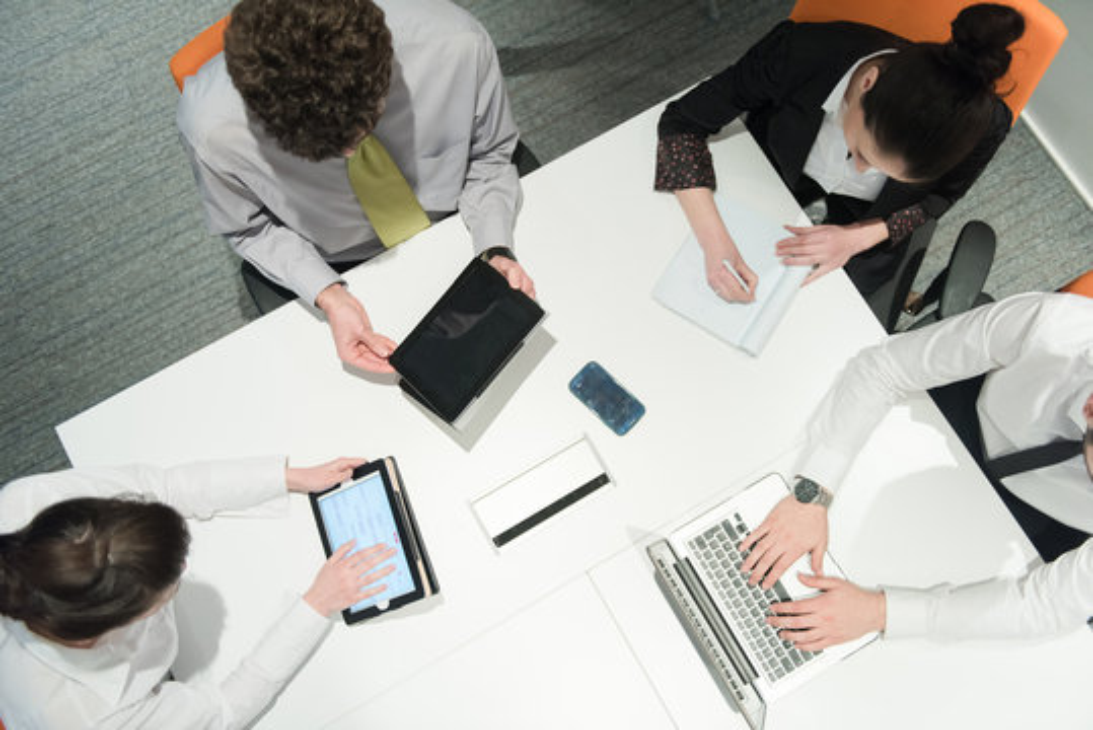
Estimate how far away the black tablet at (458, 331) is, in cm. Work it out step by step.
Edges: (511, 286), (415, 400)
True size across the view: about 26.4 cm
Size in the image = sqrt((511 - 415)^2 + (400 - 286)^2) = 149 px
Focal length: about 720 px
Distance = focal length * true size / size in the image = 720 * 26.4 / 149 = 127.6 cm
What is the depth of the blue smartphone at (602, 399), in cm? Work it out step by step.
Edges: (577, 371), (636, 426)
True size across the view: about 14.9 cm
Size in the image = sqrt((636 - 577)^2 + (426 - 371)^2) = 81 px
Distance = focal length * true size / size in the image = 720 * 14.9 / 81 = 132.4 cm
